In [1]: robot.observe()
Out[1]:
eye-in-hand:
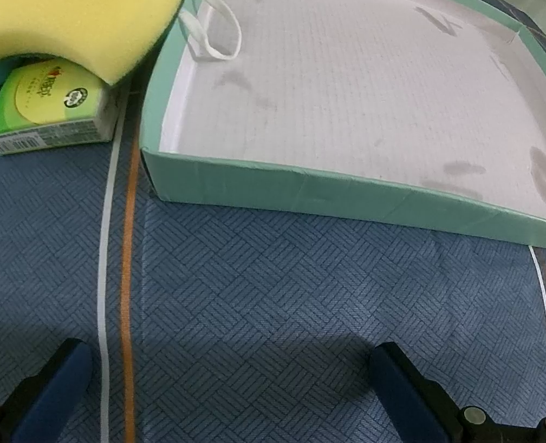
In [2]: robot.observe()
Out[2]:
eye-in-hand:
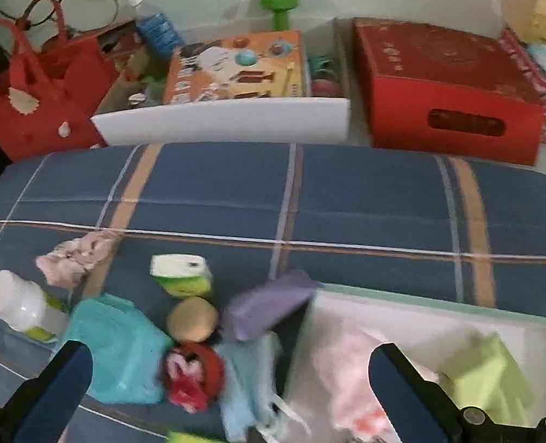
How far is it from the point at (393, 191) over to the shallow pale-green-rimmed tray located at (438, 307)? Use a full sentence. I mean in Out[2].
The straight-line distance between the point at (393, 191) and the shallow pale-green-rimmed tray located at (438, 307) is 154 mm.

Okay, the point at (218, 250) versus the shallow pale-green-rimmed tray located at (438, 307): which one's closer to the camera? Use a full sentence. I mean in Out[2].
Looking at the point at (218, 250) and the shallow pale-green-rimmed tray located at (438, 307), the camera sits closer to the shallow pale-green-rimmed tray located at (438, 307).

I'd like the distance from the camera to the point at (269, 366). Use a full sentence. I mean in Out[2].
Relative to the camera, the point at (269, 366) sits at a depth of 260 mm.

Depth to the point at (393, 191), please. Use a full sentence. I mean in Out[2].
Measured from the camera, the point at (393, 191) is 382 mm away.

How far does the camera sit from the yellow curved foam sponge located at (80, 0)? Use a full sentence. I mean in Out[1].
Measured from the camera, the yellow curved foam sponge located at (80, 0) is 85 mm away.

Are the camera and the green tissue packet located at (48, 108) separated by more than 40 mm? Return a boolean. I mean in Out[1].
True

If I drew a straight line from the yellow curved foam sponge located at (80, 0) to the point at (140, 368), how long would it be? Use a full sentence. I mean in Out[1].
The Euclidean distance from the yellow curved foam sponge located at (80, 0) to the point at (140, 368) measures 132 mm.

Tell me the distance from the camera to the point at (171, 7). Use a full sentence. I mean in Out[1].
By my estimate, the point at (171, 7) is 114 mm from the camera.

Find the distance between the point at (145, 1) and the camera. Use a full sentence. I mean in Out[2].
Seen from the camera, the point at (145, 1) lies at a depth of 560 mm.

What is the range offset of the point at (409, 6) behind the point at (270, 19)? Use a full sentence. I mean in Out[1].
From the camera, the point at (409, 6) is more distant than the point at (270, 19) by 43 mm.

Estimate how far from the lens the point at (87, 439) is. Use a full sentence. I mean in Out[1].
The point at (87, 439) has a depth from the camera of 79 mm.

